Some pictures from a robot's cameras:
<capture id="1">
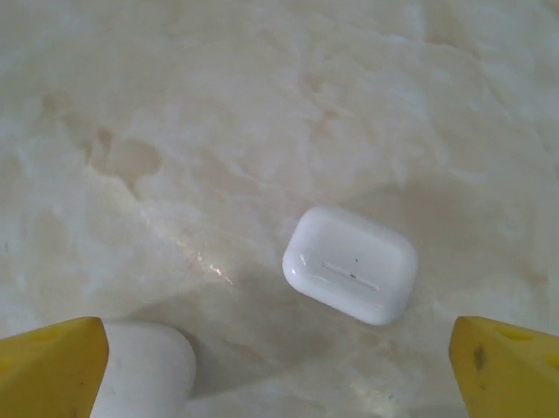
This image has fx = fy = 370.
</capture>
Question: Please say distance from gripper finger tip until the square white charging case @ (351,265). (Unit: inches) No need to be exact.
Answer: 3 inches.

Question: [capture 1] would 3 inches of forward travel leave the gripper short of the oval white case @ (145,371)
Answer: No.

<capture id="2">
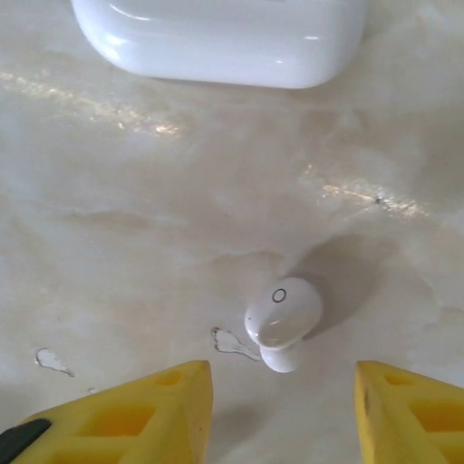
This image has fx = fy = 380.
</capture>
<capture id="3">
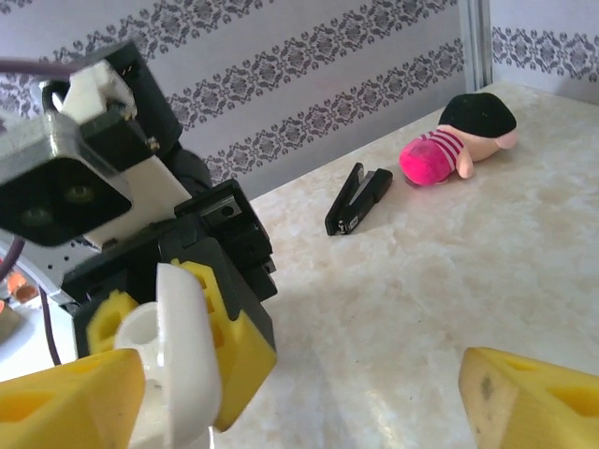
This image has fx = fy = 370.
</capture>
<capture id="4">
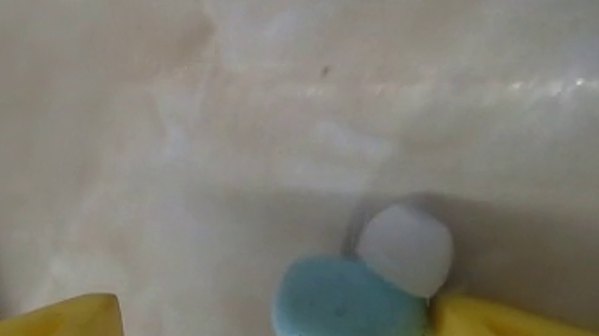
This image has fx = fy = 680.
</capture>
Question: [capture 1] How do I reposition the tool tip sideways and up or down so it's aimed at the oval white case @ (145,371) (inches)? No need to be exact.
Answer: 2 inches to the left, then 2 inches down.

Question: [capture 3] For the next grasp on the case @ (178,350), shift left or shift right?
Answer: Left.

